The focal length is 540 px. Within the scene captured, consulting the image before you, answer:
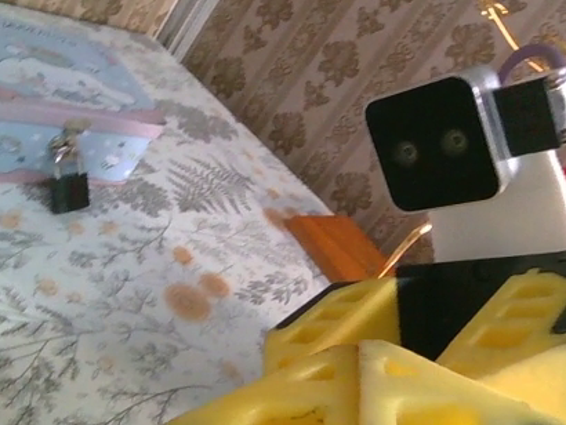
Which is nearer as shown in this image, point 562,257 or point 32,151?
point 562,257

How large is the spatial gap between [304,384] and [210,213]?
50.3 cm

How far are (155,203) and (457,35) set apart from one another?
0.456 metres

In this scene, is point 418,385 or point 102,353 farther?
point 102,353

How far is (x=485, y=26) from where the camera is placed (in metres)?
0.675

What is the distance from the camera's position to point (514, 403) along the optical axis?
2.68 inches

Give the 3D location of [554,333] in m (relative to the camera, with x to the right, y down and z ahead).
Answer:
(0.054, 0.024, 0.102)

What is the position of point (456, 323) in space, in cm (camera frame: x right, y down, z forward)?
(5.5, 3.5, 16.7)

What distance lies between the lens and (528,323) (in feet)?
0.362

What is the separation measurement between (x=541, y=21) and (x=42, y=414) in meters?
0.665

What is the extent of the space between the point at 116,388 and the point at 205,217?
0.763 feet

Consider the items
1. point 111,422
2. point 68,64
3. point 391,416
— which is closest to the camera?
point 391,416

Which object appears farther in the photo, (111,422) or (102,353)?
(102,353)

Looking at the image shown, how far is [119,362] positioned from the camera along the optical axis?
371mm

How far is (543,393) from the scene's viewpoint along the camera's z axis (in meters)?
0.095

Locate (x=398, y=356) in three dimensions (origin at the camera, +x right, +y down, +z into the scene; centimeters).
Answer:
(1.8, 2.3, 8.4)

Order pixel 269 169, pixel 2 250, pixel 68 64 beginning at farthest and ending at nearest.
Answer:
1. pixel 269 169
2. pixel 68 64
3. pixel 2 250

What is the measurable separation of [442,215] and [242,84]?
0.732 meters

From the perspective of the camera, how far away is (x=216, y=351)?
42.9 centimetres

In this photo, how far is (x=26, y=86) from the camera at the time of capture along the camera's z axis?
41.1 cm

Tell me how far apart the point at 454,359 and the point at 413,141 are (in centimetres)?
8.6

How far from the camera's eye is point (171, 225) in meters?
0.519

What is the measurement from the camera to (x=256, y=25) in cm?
84.4
